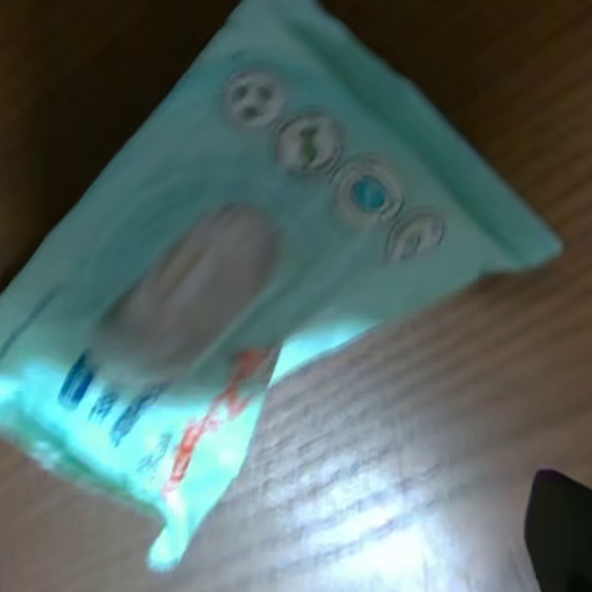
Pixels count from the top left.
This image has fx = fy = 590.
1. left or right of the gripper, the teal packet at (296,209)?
Right.
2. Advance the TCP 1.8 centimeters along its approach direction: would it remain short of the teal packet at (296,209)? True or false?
True.
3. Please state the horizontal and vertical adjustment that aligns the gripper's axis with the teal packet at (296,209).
1.1 centimeters right, then 4.3 centimeters up.
